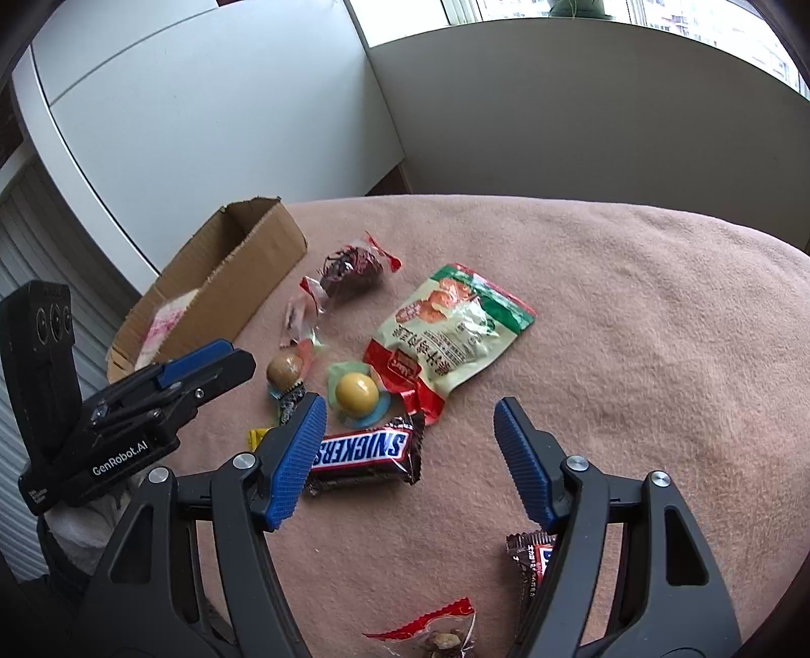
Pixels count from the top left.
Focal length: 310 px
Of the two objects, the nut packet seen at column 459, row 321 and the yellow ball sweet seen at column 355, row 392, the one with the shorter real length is the yellow ball sweet.
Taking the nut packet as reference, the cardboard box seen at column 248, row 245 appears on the left side in the photo.
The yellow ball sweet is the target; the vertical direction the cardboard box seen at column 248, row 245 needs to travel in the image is down.
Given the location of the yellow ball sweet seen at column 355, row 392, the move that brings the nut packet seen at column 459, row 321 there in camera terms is 6.1 cm to the left, 4.0 cm down and 1.0 cm back.
